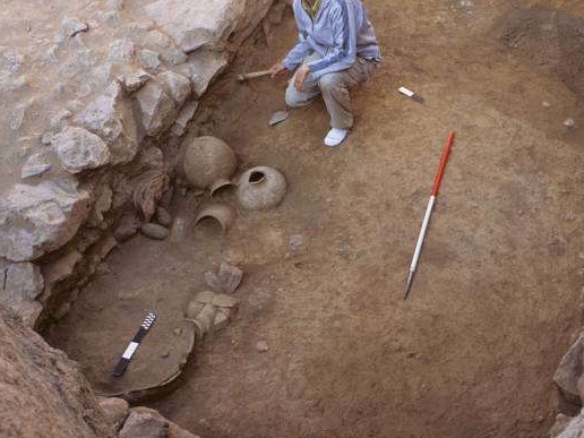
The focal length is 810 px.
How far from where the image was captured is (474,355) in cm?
422

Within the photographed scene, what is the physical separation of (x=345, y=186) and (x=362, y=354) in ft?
3.99

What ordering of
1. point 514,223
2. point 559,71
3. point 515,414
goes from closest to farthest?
1. point 515,414
2. point 514,223
3. point 559,71

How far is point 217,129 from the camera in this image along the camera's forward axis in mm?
5519

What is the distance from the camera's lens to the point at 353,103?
18.3 ft

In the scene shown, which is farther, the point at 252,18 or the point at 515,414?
the point at 252,18

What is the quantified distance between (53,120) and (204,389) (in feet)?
6.07

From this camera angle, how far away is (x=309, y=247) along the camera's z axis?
4.89 m

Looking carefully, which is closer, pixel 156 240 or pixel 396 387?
pixel 396 387

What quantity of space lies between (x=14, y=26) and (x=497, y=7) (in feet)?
11.5

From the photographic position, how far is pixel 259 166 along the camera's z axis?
17.1 ft

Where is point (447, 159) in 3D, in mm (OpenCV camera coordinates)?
(989, -381, 5093)

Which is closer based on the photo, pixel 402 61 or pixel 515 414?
pixel 515 414

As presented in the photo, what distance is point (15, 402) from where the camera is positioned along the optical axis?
2.26m

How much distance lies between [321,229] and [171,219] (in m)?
0.96

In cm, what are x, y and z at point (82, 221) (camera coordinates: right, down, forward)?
(-119, 1, 472)

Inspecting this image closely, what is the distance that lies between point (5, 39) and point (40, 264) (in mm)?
1797

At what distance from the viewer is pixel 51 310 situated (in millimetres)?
4696

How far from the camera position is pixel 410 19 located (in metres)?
6.12

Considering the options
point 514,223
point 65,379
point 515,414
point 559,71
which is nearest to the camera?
point 65,379

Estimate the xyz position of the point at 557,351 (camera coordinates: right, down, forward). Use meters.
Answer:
(1.37, 0.69, 4.14)

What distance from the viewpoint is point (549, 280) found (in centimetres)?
443

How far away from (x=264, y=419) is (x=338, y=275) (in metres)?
0.95
